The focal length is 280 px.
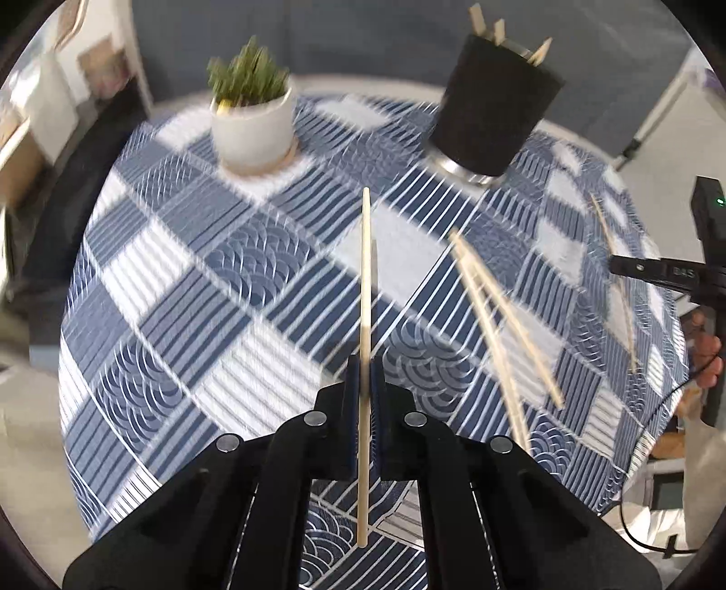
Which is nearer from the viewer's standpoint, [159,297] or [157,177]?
[159,297]

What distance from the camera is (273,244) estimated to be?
207 millimetres

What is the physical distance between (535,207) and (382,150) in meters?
0.201

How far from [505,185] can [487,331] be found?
200mm

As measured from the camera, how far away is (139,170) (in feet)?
0.713

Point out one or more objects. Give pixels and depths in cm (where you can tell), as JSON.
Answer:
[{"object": "patterned tablecloth", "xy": [191, 290], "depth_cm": 18.1}, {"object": "pale wooden chopstick", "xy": [364, 290]}, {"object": "green plant", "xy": [254, 122], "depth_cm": 17.6}, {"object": "black utensil holder", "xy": [492, 104], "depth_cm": 19.0}]

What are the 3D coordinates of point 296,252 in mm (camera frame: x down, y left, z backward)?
(-33, 49, -207)

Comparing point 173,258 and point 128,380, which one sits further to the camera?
point 173,258

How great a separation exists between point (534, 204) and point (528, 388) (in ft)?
0.754

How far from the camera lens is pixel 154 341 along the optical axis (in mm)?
161

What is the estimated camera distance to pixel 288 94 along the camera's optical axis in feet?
0.601

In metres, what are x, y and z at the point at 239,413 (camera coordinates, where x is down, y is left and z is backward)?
(0.076, 0.079, -0.156)

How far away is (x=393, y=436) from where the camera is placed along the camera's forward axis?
7.0 centimetres

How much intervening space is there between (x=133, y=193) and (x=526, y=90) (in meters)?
0.394

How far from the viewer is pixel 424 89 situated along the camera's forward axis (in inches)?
14.70

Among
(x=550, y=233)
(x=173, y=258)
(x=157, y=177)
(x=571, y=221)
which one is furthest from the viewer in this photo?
(x=571, y=221)

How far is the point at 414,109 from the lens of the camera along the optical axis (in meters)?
0.329

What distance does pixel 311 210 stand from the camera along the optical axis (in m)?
0.225
